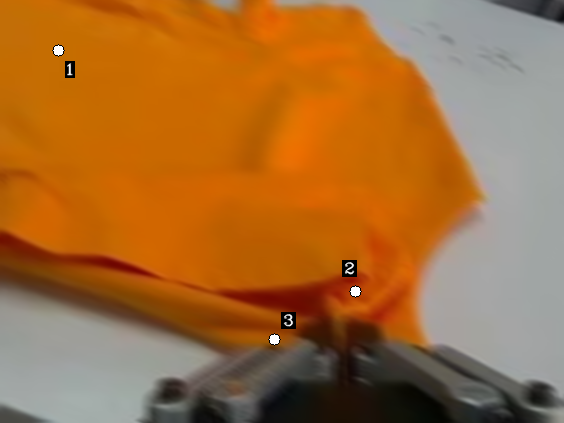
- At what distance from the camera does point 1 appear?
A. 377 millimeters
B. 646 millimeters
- A
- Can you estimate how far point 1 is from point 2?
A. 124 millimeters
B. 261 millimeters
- B
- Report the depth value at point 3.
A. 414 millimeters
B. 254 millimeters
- B
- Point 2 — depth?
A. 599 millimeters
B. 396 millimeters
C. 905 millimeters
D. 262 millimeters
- D
